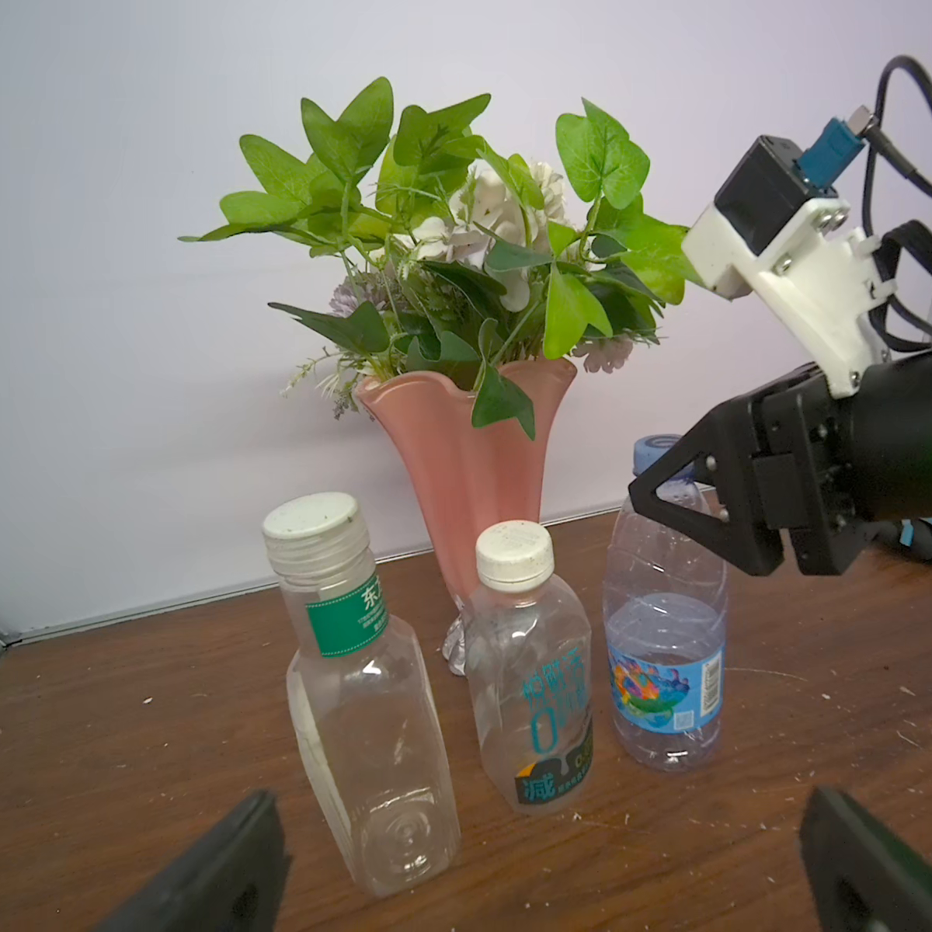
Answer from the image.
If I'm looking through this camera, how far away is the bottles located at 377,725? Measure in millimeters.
242 mm
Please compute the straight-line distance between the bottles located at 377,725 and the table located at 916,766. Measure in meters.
0.33 m
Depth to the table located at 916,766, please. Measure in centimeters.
33 cm
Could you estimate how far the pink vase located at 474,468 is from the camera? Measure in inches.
13 in
